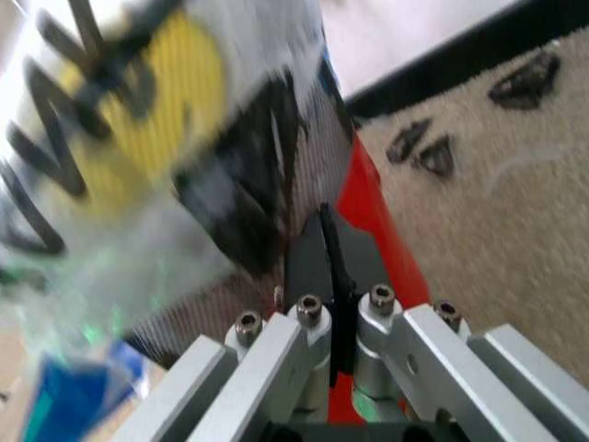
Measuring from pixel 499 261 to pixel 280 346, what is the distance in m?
0.261

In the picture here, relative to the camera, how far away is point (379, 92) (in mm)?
471

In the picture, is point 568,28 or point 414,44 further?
point 414,44

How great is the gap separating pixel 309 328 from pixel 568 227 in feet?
0.856

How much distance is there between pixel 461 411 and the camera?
6.0 centimetres

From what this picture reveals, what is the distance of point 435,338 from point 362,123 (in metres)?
0.482

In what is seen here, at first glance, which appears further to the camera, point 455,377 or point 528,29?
point 528,29

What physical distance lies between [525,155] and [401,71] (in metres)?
0.199

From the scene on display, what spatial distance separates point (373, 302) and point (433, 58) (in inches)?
15.90

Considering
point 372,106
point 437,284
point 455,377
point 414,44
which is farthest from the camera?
point 372,106

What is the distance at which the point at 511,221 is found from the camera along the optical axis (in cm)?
26.6

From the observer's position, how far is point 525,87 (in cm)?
32.6

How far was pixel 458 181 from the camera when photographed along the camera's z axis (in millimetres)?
328

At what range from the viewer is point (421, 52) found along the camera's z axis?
0.410 m

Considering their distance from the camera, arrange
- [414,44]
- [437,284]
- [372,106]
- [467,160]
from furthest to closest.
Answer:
[372,106] > [414,44] > [467,160] > [437,284]

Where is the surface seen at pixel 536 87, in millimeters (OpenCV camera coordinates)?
(263, -108, 318)

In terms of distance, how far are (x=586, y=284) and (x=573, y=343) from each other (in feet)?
0.119

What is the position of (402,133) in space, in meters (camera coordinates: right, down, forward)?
(0.164, -0.099, 0.440)

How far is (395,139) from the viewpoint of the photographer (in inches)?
17.53

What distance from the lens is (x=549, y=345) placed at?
20.6 cm

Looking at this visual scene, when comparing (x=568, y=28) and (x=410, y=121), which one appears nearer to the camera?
(x=568, y=28)

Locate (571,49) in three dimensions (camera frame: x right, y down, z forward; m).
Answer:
(0.293, -0.135, 0.309)

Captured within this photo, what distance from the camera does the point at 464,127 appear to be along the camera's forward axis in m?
0.362
